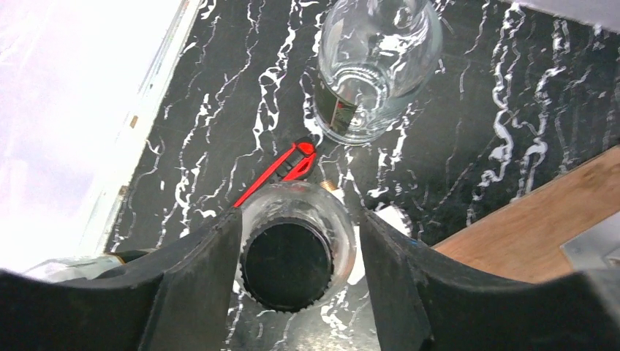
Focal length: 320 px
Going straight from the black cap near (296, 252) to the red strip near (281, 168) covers 249mm.
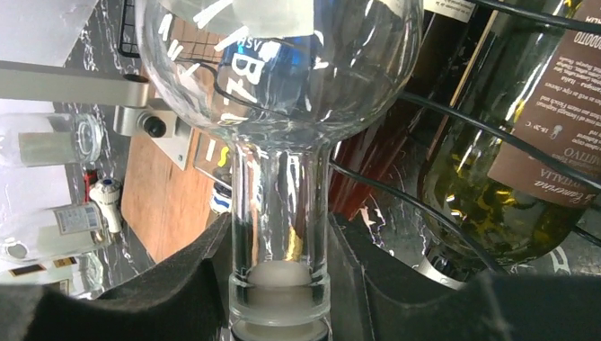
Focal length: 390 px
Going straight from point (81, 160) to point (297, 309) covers 718mm.
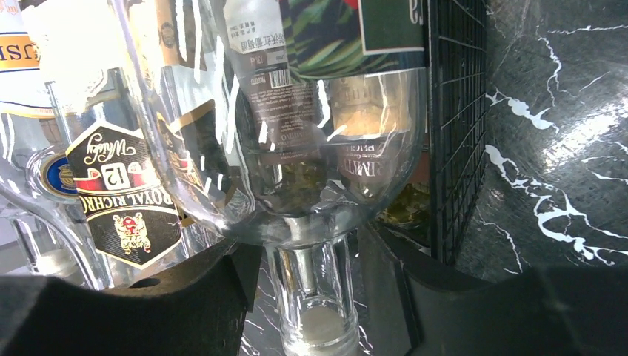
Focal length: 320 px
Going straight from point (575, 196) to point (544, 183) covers 19mm.
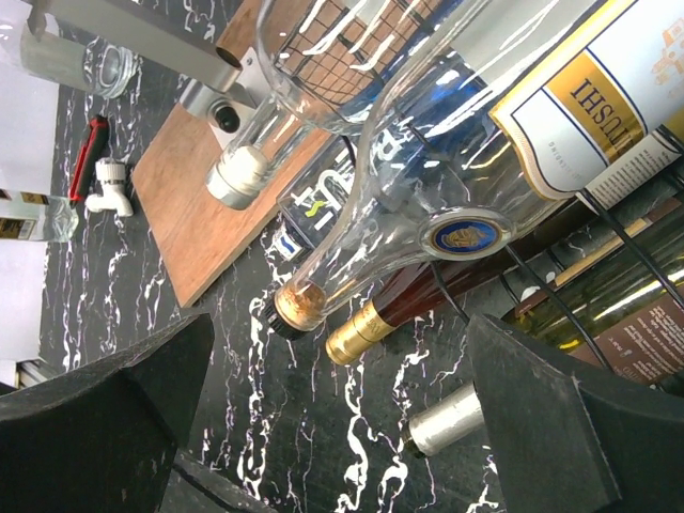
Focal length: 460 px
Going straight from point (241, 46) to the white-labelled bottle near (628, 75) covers 457mm.
